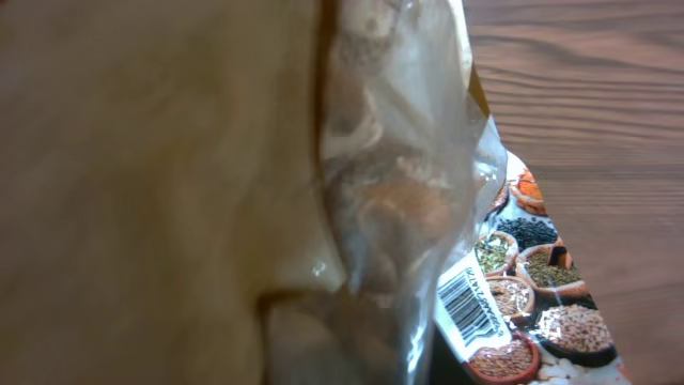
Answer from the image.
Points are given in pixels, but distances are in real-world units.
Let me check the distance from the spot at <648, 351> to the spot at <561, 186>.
about 26.3 centimetres
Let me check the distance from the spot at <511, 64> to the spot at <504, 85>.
about 1.1 centimetres
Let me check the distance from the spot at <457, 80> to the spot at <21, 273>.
about 26.8 centimetres
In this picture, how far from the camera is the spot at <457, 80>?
about 18.4 centimetres
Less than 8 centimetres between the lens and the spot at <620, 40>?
no
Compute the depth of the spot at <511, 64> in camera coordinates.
about 18.2 centimetres
